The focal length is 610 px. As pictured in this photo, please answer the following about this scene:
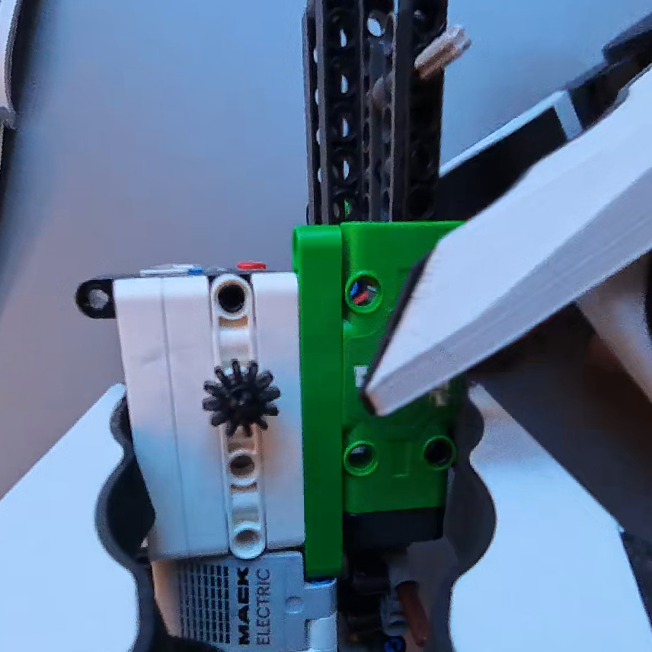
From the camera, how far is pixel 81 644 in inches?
2.59

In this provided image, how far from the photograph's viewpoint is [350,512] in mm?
120

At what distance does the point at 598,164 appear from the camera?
100mm

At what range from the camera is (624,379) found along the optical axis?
21.9 cm

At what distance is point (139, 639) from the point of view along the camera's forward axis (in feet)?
0.219

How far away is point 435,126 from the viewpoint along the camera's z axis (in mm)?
132
